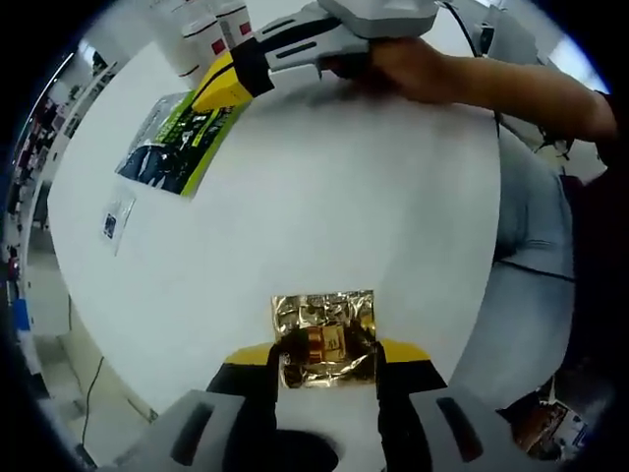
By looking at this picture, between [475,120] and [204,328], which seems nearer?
[204,328]

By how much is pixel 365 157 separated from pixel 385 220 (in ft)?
0.158

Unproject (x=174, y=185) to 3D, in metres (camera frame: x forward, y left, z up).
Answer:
(0.135, 0.124, 0.052)

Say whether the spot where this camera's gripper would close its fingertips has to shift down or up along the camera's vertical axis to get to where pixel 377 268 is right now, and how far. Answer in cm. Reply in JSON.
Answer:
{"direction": "up", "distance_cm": 3.8}

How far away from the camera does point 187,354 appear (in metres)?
0.117

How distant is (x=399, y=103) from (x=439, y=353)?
0.207 meters

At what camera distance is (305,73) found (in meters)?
0.094

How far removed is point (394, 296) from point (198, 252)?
0.446 feet

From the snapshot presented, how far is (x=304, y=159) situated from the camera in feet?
0.448

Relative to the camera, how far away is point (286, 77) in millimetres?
96

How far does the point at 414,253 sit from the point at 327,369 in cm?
8.9

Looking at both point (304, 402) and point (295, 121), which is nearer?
point (304, 402)

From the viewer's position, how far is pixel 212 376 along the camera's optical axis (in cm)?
11.5

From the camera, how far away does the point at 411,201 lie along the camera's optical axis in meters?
0.131

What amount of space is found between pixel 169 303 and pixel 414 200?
0.641 ft

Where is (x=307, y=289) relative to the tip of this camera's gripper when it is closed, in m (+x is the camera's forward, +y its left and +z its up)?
(0.000, 0.007, 0.025)

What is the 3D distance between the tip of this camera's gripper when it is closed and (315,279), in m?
0.032

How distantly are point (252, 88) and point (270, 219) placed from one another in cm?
9.5

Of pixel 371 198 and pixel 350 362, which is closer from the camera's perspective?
pixel 350 362

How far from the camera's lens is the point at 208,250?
0.421ft

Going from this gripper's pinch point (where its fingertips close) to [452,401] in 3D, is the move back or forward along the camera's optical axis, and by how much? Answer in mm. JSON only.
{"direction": "back", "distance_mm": 78}

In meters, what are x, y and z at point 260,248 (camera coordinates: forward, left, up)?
(0.128, 0.040, 0.000)

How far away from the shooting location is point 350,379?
0.104 meters

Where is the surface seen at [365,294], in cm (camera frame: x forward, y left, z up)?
(11.5, -2.4, -2.6)

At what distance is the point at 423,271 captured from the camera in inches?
4.90
